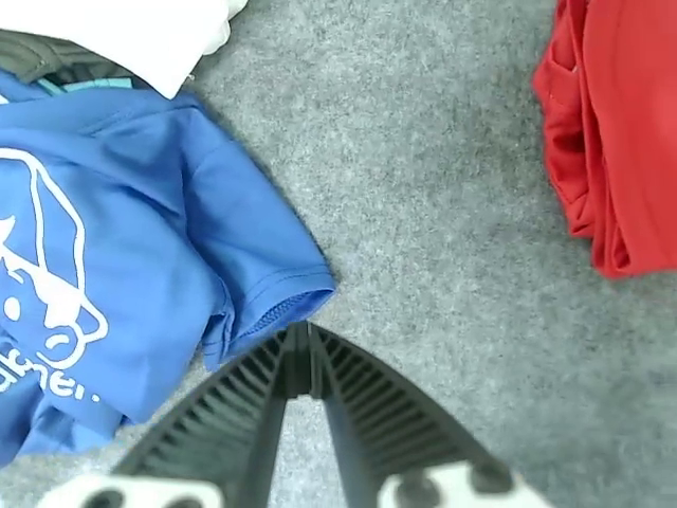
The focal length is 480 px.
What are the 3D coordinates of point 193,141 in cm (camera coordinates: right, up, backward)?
(-7.9, 6.3, -26.2)

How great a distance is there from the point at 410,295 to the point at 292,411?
3.69 inches

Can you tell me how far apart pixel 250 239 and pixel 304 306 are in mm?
47

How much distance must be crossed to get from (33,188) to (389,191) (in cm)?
17.7

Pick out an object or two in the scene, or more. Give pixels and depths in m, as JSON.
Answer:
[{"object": "dark garment", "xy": [42, 58], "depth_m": 0.234}, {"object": "blue shirt", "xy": [117, 255], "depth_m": 0.231}, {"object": "white shirt", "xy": [139, 25], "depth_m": 0.233}]

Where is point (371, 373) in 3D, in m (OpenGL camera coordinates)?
(0.008, -0.026, -0.107)

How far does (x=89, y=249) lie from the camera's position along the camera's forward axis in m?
0.230

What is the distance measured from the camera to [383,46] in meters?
0.258

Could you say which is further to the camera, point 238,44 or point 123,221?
point 238,44

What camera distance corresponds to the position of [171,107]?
0.257 m

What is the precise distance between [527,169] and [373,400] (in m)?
0.193

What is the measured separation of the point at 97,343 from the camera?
0.244 metres

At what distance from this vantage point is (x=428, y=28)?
25.5 centimetres

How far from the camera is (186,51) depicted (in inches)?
9.47

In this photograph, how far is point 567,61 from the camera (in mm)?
219

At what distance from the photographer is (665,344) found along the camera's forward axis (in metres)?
0.245

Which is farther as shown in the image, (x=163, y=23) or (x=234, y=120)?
(x=234, y=120)
